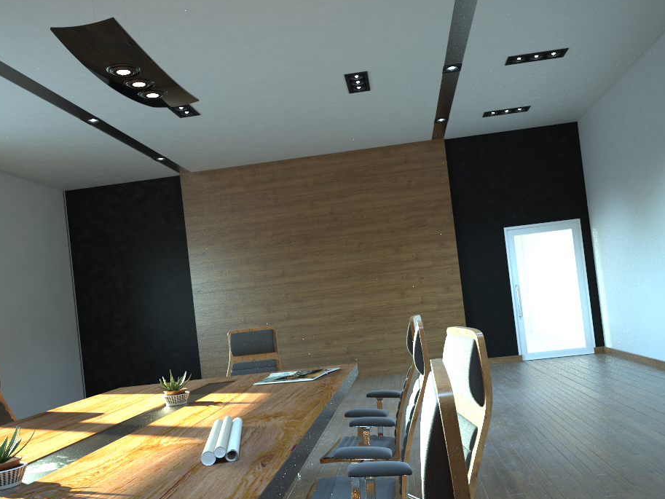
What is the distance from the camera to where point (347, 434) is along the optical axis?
6011 millimetres

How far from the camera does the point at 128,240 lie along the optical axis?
36.4 ft

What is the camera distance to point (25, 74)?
20.5 feet

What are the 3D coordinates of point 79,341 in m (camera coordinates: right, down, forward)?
(-4.35, 1.58, 11.08)

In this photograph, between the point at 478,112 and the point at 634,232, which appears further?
the point at 478,112

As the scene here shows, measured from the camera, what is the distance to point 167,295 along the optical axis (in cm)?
1096

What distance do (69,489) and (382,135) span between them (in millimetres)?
8602

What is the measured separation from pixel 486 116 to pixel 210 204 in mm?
4661

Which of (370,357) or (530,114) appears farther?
(370,357)

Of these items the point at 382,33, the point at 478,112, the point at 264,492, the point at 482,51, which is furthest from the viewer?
the point at 478,112

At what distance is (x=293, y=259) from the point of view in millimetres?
10668

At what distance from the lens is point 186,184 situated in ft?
36.0

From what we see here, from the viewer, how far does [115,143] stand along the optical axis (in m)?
8.82

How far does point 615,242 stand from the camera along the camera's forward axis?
9.15 meters

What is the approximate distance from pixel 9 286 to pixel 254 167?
4140 mm

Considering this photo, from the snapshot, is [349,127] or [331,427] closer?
[331,427]

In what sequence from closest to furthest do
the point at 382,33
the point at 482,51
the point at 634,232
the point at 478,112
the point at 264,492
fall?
the point at 264,492
the point at 382,33
the point at 482,51
the point at 634,232
the point at 478,112

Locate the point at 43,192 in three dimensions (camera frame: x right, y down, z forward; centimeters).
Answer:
(-471, -92, 1066)

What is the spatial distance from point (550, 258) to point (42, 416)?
8.51 m

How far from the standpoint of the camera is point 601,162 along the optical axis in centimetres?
943

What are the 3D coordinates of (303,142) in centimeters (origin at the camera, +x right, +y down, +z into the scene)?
(-44, -160, 983)

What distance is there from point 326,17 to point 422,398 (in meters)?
4.15

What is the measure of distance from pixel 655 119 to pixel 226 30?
192 inches
